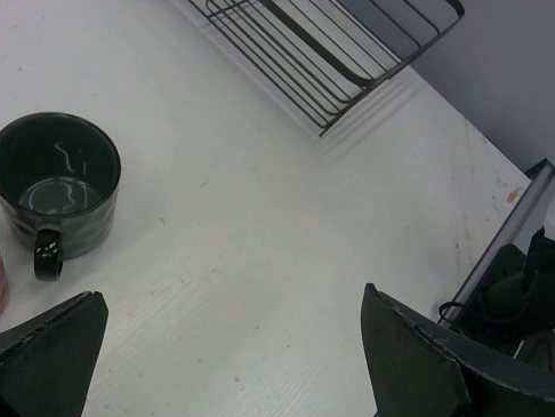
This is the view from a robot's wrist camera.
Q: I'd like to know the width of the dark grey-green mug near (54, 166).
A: Close to 8.9 centimetres.
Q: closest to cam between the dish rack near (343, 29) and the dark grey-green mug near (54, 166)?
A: The dark grey-green mug is nearer.
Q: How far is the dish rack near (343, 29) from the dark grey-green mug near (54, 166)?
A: Estimated: 46.7 centimetres.
